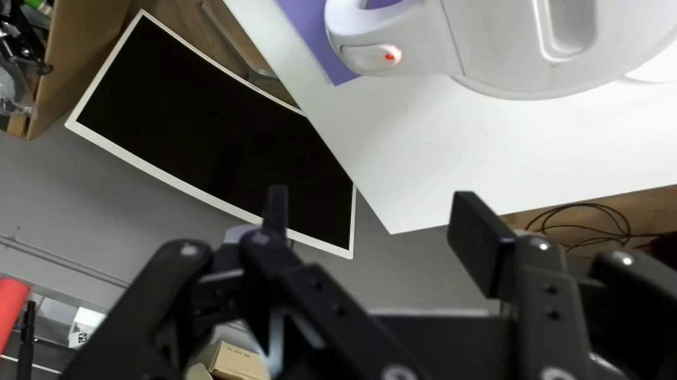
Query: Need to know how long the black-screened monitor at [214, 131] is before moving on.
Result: ~73.6 centimetres
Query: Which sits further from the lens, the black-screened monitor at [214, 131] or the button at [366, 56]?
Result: The black-screened monitor
